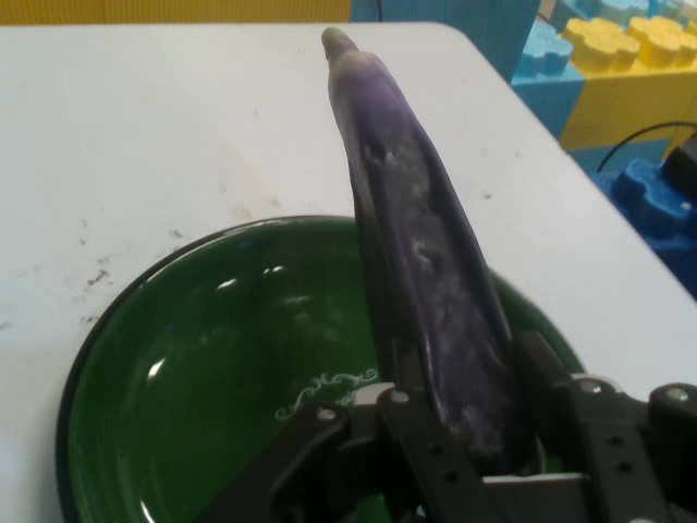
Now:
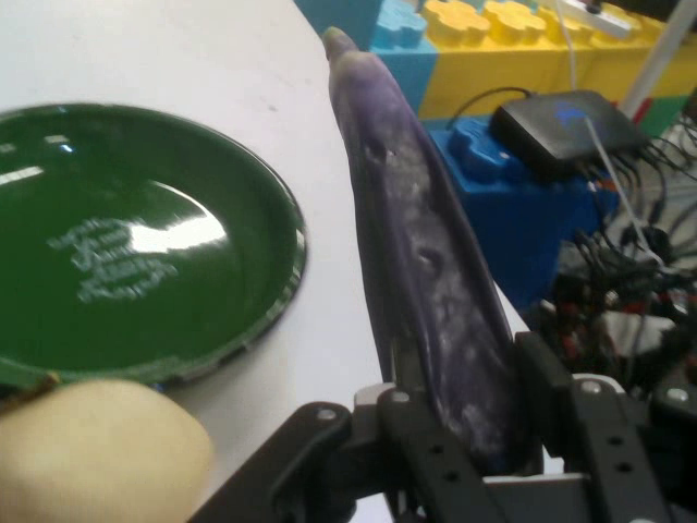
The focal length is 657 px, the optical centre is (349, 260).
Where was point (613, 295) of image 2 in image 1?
out of view
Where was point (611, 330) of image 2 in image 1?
out of view
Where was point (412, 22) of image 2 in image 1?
[557, 47]
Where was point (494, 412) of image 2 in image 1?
moved
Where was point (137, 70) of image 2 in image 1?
[331, 152]
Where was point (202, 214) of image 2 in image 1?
hidden
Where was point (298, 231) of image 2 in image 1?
hidden
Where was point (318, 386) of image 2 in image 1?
out of view
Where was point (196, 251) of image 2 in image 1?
hidden
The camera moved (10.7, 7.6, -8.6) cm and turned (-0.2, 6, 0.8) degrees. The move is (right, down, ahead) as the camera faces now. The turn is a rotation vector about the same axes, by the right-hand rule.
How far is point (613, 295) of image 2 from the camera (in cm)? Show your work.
Match in image 1: out of view, so can't triangulate
Estimated depth ~ 75.7 cm
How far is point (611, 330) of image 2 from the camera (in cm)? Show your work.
Match in image 1: out of view, so can't triangulate
Estimated depth ~ 73.3 cm
